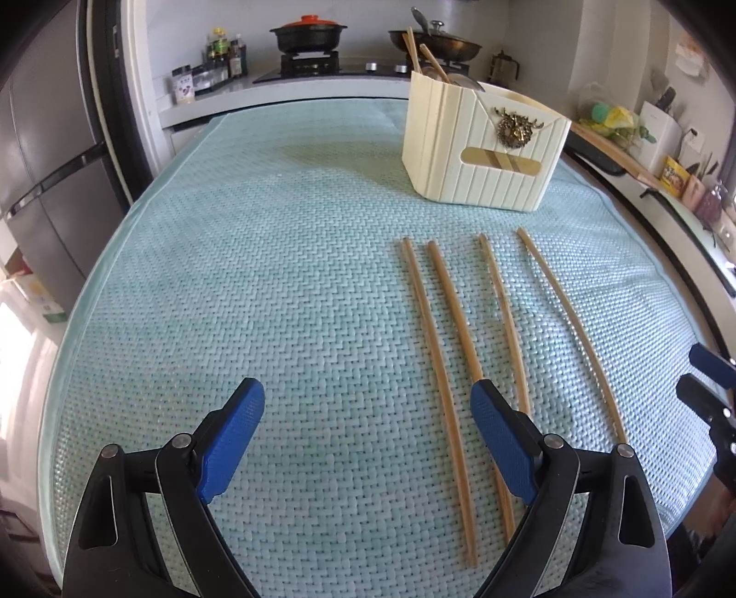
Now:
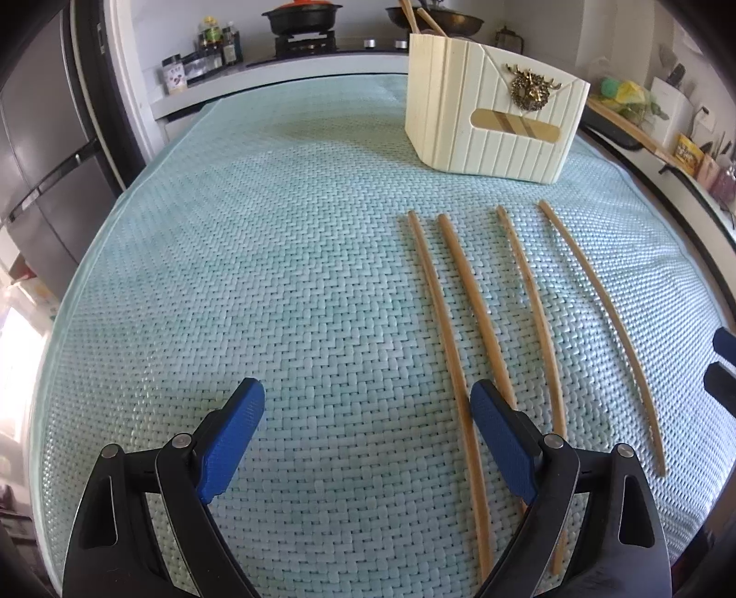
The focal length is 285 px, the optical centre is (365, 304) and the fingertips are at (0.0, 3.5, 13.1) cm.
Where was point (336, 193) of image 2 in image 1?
[341, 219]
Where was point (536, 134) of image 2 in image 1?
[520, 168]
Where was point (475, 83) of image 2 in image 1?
[466, 124]
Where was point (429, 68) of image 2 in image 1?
[427, 110]
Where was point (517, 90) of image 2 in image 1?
[503, 131]
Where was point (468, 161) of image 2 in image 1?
[456, 193]
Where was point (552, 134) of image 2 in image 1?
[534, 168]
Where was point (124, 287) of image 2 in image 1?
[146, 290]
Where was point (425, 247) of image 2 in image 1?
[416, 269]
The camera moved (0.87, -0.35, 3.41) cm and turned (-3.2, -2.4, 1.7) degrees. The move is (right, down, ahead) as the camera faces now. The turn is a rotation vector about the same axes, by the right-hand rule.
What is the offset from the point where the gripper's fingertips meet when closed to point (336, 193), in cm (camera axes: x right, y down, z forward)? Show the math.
Match in image 1: (341, 219)
Lens distortion: small
Corrected for the turn = (341, 219) rotated by (3.2, 2.4, -1.7) degrees = (350, 202)
Disparity in x = 350 - 336 = 14 px
Pixels from centre = 350 - 365 = -15 px
Depth = (focal length * move right - pixels from centre * move ahead) / disparity = (285 * 0.87 - (-15) * 3.41) / 14 = (247.95 - (-51.15)) / 14 = 299.1 / 14 = 21.4 cm
Right of the camera ~ -2.3 cm
Down from the camera ~ -8.8 cm
Offset = (right, down, depth) - fingertips = (-2.3, -8.8, 21.4) - (0.0, 3.5, 13.1) = (-2.3, -12.3, 8.3) cm
Would closing now pinch that exact spot? no
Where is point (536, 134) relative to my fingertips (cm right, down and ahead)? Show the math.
Match in image 1: (520, 168)
Lens distortion: too large to triangulate
Depth by eye ~ 18.6 cm
Right of the camera ~ 15.2 cm
Down from the camera ~ -15.2 cm
Offset = (right, down, depth) - fingertips = (15.2, -15.2, 18.6) - (0.0, 3.5, 13.1) = (15.2, -18.7, 5.5) cm
Would closing now pinch that exact spot? no
